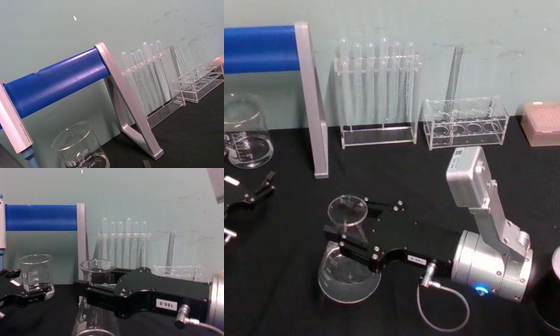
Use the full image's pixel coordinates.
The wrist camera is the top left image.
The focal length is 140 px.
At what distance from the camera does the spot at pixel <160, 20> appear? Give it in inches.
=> Its depth is about 21.9 inches.
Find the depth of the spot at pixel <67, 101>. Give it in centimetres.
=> Around 42.7 centimetres.
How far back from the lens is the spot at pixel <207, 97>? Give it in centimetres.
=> Roughly 47.5 centimetres.
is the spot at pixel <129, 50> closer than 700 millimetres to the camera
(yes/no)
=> yes
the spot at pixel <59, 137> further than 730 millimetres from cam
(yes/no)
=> no
